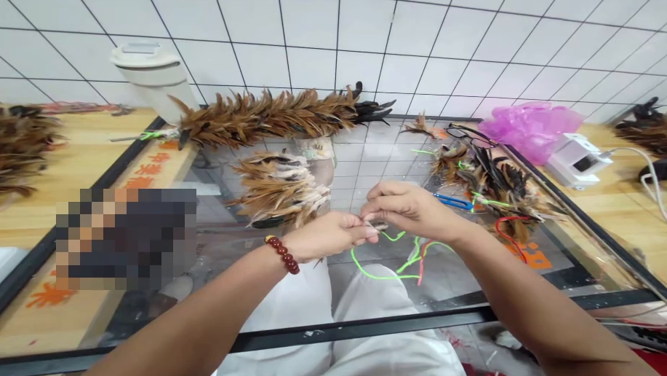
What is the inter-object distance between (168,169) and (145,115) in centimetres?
25.9

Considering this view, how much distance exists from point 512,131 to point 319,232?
545mm

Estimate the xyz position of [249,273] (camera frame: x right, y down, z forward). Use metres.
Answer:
(-0.074, 0.102, 0.211)

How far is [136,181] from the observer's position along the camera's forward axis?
0.398 meters

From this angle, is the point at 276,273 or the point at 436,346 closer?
the point at 276,273

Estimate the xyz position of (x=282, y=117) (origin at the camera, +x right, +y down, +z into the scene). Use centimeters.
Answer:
(-9.7, -18.1, 46.9)

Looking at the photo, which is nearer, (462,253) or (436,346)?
(462,253)

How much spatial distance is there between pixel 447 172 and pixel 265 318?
0.480 metres

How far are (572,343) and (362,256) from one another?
0.898 metres

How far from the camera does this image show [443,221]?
0.793 feet

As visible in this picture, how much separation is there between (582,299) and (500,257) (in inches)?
6.72

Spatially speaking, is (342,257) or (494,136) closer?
(494,136)

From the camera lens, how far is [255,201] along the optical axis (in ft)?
1.147

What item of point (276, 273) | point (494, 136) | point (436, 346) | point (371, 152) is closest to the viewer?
point (276, 273)

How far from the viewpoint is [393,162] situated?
822 millimetres

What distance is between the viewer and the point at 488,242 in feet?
0.773

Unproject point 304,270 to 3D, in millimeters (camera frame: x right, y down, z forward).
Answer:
(-55, 221, 463)

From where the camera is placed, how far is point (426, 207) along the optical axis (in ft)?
0.782

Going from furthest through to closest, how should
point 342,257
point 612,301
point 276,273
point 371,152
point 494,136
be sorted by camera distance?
point 342,257, point 371,152, point 494,136, point 612,301, point 276,273

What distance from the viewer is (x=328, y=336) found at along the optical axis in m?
0.229

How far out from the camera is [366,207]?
0.888 feet

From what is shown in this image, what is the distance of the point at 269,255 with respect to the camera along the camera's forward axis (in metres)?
0.223

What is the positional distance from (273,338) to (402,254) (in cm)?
104.2
